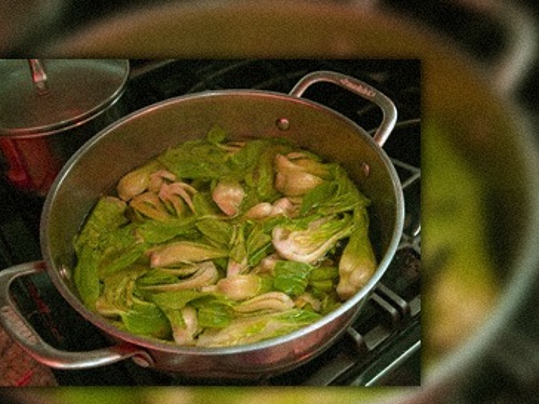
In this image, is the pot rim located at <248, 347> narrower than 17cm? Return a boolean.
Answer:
False
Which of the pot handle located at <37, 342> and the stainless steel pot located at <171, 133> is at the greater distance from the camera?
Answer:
It would be the stainless steel pot.
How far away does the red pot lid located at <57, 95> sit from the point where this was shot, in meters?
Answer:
Somewhere near 0.893m.
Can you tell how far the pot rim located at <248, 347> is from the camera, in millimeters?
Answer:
Somewhere near 780mm.
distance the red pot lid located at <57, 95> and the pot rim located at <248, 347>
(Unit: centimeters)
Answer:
Estimated: 29.0cm.
